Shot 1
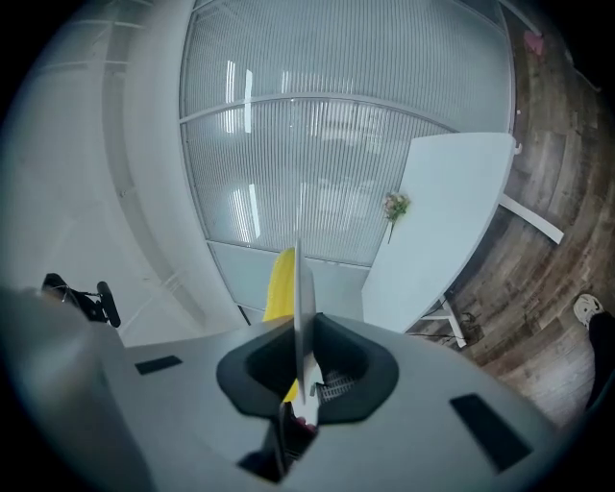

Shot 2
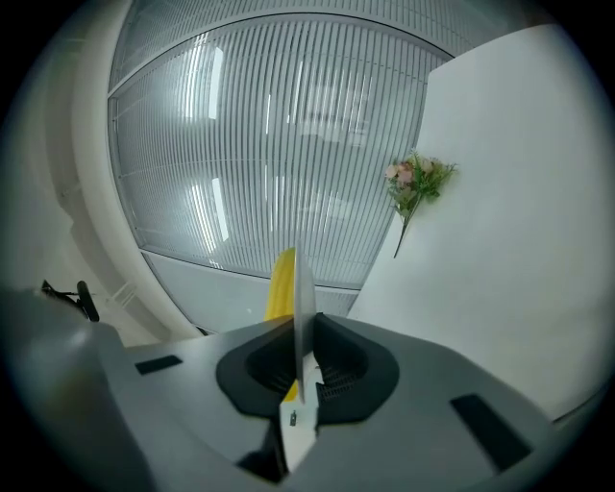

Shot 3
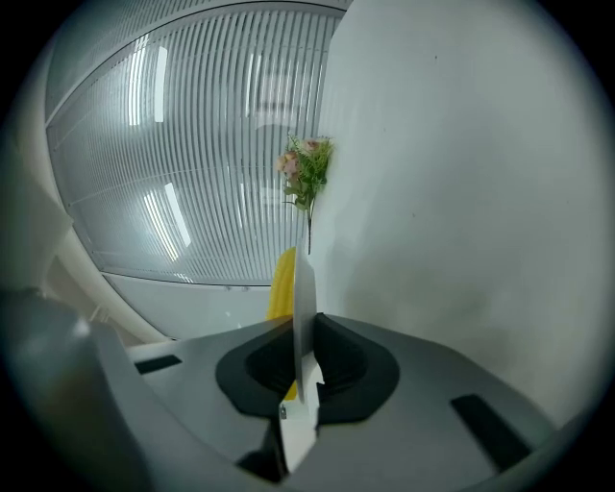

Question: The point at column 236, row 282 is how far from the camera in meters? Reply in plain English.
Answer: Maybe 0.678 m.

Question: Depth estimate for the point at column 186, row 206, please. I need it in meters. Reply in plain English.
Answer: The point at column 186, row 206 sits about 0.419 m away.

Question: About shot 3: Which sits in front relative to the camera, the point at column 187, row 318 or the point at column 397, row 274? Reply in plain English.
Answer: The point at column 397, row 274, by the look of it.

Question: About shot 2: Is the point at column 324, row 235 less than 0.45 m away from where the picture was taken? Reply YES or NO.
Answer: NO

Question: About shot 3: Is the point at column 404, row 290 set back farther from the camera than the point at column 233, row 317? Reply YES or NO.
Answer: NO

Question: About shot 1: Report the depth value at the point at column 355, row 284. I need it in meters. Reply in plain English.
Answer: Somewhere near 1.227 m.

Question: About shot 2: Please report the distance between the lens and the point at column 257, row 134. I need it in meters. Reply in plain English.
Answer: Around 0.379 m.

